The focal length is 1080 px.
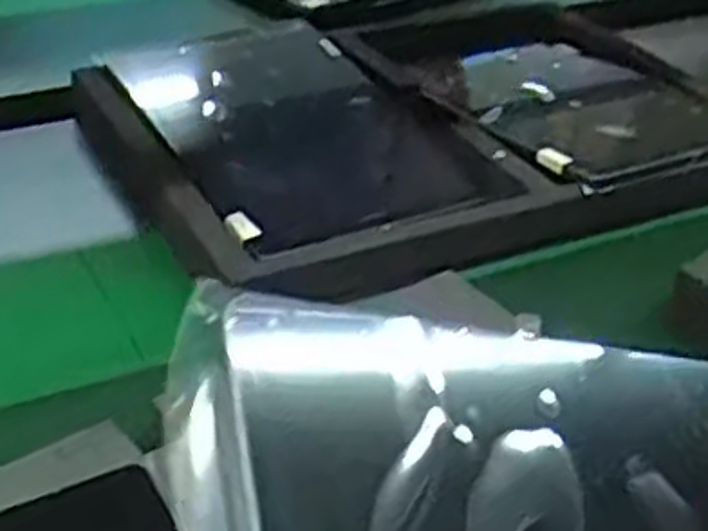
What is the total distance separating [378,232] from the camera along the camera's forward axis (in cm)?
66.5

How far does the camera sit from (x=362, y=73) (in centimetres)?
83.5

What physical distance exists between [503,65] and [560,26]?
0.243 feet

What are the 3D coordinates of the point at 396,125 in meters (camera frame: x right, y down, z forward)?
(0.030, -0.101, 0.779)

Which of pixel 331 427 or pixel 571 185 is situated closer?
pixel 331 427

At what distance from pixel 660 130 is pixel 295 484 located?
2.335 ft

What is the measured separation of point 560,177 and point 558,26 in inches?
13.64

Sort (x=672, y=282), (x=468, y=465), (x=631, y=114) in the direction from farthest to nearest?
1. (x=631, y=114)
2. (x=672, y=282)
3. (x=468, y=465)

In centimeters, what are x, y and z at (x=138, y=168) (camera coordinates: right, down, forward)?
(-14.1, -6.3, 70.7)

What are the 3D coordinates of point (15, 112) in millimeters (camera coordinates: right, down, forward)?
(-261, -118, 831)

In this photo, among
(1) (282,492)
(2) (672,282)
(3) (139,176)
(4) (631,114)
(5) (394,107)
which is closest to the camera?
(1) (282,492)

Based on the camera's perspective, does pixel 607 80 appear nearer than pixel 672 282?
No

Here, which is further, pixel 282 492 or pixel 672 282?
pixel 672 282

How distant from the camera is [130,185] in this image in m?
0.721

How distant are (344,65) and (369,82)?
0.053m

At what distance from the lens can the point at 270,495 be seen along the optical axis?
201 millimetres

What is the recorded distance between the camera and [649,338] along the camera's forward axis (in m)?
0.682

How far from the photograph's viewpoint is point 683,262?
24.54 inches

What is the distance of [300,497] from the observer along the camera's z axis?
0.204 m

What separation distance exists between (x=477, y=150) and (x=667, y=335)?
177mm

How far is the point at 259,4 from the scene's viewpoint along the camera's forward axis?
1084 mm

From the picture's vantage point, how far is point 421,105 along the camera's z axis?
78.6 cm

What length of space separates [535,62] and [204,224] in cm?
42.8
